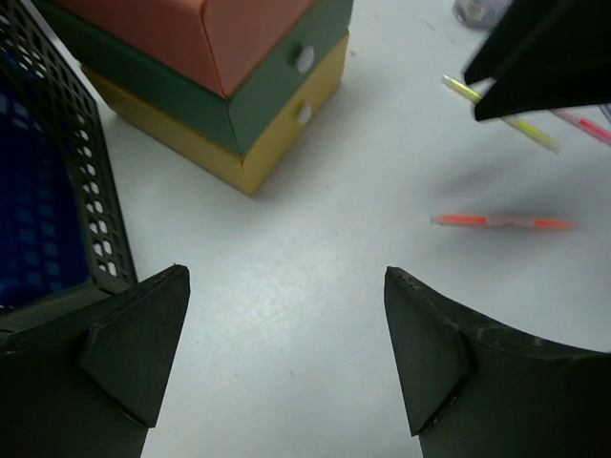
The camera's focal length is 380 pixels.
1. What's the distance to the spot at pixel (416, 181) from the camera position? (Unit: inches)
15.7 inches.
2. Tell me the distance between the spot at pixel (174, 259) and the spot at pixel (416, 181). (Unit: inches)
10.3 inches.
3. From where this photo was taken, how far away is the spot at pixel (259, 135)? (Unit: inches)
12.6 inches.
